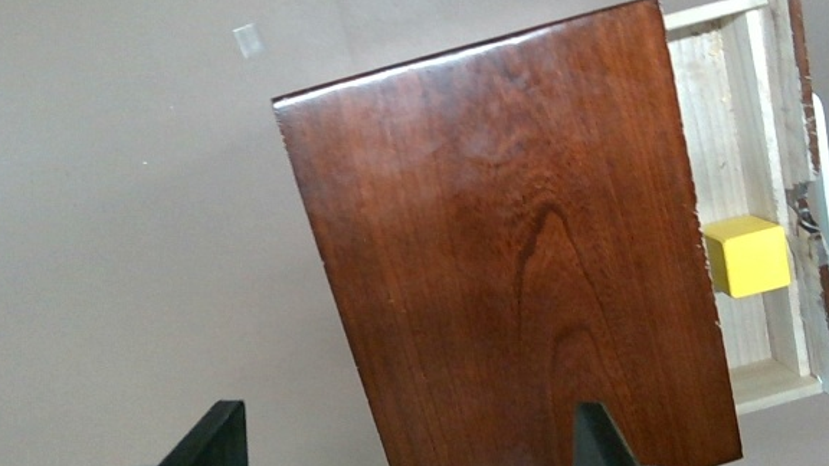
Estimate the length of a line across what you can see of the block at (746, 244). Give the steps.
Real size ~ 6.5 cm
Edges: (740, 215), (756, 294)
Size in pixels = sqrt((756 - 740)**2 + (294 - 215)**2) = 81 px
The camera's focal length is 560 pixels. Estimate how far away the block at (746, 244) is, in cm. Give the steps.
Distance from the camera = focal length * real size / size in pixels = 560 * 6.5 / 81 = 44.9 cm
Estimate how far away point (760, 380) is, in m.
0.47
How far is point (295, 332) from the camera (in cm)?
60.4
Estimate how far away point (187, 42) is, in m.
0.55
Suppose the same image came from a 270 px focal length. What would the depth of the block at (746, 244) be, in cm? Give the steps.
Distance from the camera = focal length * real size / size in pixels = 270 * 6.5 / 81 = 21.7 cm
